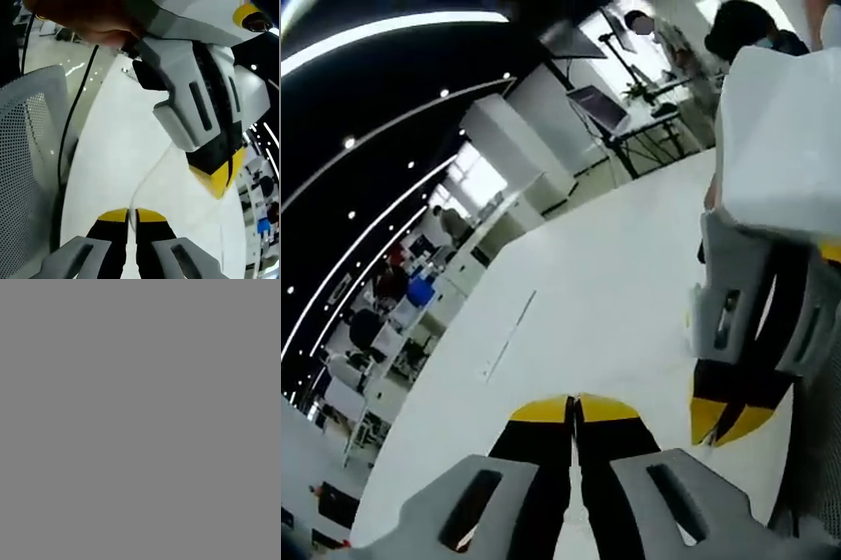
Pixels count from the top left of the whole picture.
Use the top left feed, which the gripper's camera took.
which of the surface at (229, 117) and the surface at (61, 122) does the camera see from farther away
A: the surface at (61, 122)
B: the surface at (229, 117)
A

which of the surface at (144, 123) and the surface at (134, 197) does the camera see from farther away
A: the surface at (134, 197)
B: the surface at (144, 123)
B

which of the surface at (146, 156) and the surface at (65, 198) does the camera see from farther away
A: the surface at (146, 156)
B: the surface at (65, 198)
A

What is the distance between the surface at (144, 123) and the surface at (65, 198), measured point to point?
A: 14 in
B: 7 in
C: 3 in
A

